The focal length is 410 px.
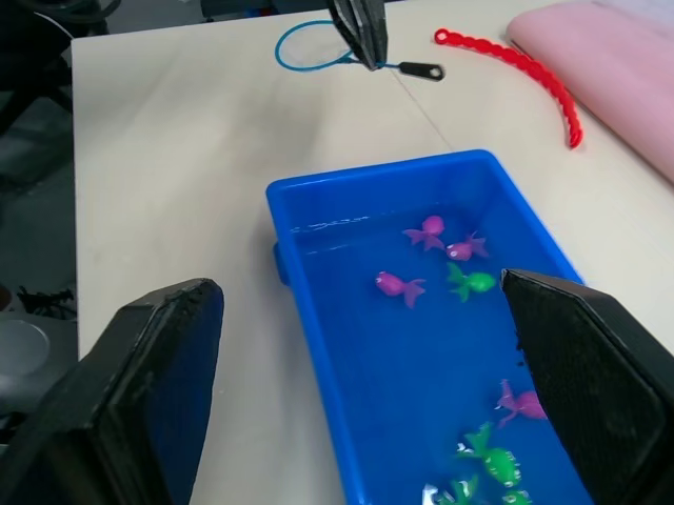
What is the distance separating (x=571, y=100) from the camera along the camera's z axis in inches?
20.20

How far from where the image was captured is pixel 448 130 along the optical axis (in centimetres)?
48.4

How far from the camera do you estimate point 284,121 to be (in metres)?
0.470

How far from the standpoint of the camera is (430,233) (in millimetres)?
358

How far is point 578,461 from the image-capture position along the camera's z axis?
71 millimetres

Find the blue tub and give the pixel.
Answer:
(317, 317)

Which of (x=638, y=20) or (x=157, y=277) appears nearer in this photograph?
(x=157, y=277)

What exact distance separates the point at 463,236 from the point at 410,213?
5.2 cm

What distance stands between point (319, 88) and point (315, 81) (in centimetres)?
1.4

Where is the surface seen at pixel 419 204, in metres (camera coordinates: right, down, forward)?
(0.071, -0.039, 0.353)

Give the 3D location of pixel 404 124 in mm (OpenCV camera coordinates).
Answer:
(81, -147, 483)

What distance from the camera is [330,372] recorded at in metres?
0.226

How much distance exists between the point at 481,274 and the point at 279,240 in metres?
0.172

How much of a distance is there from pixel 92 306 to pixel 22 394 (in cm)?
11.4

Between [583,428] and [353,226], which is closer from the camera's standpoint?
[583,428]

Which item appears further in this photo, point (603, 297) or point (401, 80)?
point (401, 80)

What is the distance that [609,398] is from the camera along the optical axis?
0.064 m

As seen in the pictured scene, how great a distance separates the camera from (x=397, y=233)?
36.4 centimetres
